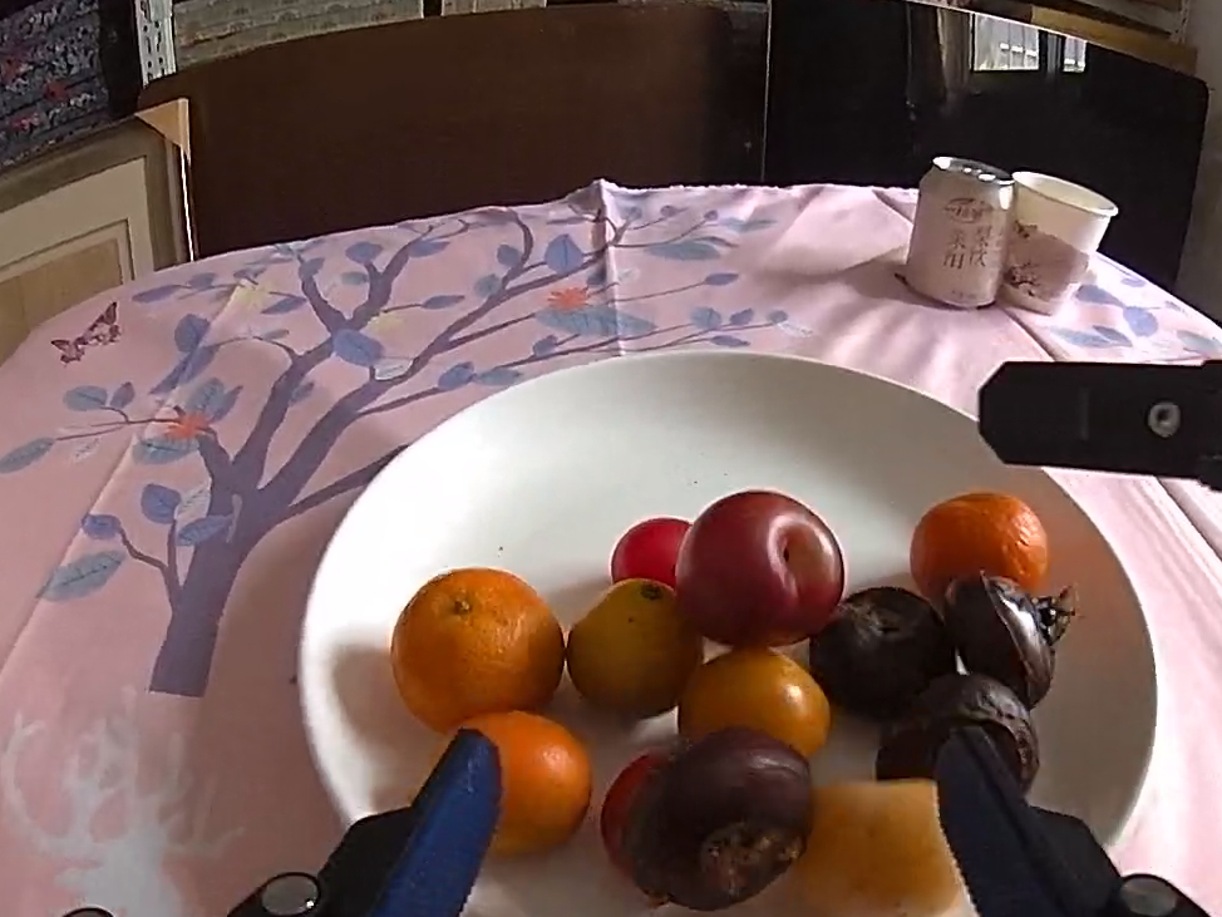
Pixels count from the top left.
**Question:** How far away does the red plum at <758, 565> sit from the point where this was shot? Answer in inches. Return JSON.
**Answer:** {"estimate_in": 7.2}

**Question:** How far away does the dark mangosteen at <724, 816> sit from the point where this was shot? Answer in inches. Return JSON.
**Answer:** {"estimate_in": 5.8}

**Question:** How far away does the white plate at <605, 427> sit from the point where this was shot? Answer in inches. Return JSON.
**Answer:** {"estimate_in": 11.8}

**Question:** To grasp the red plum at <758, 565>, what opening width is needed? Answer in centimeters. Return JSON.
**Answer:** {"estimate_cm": 4.3}

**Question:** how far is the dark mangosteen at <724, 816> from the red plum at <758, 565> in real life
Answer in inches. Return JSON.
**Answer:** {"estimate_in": 2.4}

